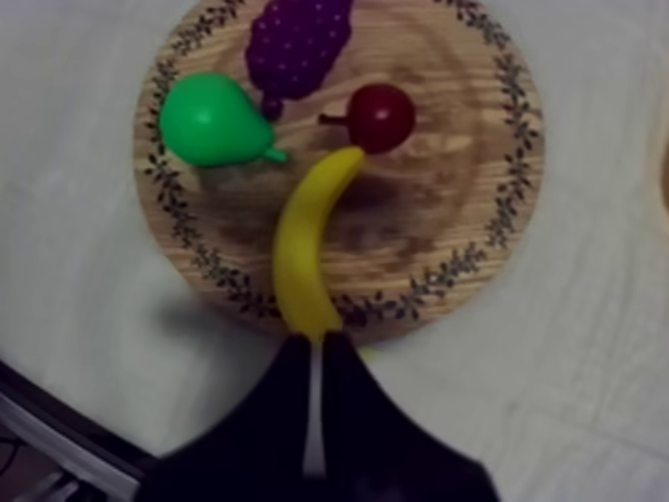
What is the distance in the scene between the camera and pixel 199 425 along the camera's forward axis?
36.3 cm

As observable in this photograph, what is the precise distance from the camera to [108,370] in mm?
365

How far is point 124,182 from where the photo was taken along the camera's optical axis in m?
0.371

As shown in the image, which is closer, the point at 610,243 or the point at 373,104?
the point at 373,104

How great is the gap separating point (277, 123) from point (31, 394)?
303 mm

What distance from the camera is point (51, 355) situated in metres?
0.366

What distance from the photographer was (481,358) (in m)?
0.364

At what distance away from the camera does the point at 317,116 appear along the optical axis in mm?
371

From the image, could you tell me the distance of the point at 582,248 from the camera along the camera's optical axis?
0.369 meters

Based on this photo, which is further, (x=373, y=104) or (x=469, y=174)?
(x=469, y=174)

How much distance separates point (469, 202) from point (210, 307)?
0.201 metres

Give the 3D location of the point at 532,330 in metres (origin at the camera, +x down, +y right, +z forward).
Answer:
(0.059, 0.148, 0.365)

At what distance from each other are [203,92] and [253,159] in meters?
0.065

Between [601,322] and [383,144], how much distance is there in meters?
0.218

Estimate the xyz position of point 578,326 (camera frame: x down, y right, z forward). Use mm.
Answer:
(58, 188, 366)

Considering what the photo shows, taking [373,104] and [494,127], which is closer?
[373,104]

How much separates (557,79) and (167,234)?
32.5 cm

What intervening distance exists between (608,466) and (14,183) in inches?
21.56

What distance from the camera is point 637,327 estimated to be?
14.41 inches

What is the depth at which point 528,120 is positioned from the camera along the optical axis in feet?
1.187

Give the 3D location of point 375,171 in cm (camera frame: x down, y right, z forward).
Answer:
(-5.7, 3.0, 37.0)
